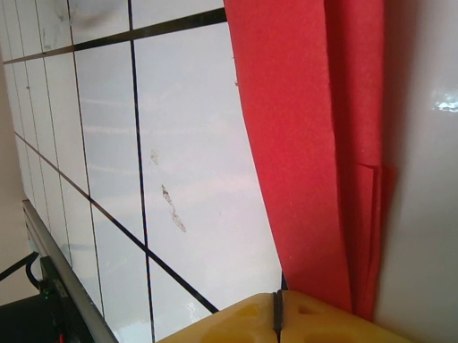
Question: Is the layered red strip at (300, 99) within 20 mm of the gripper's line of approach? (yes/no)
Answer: no

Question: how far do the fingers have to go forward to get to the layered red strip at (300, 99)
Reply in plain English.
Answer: The approach depth from the fingertips to the layered red strip at (300, 99) is about 0.9 cm.

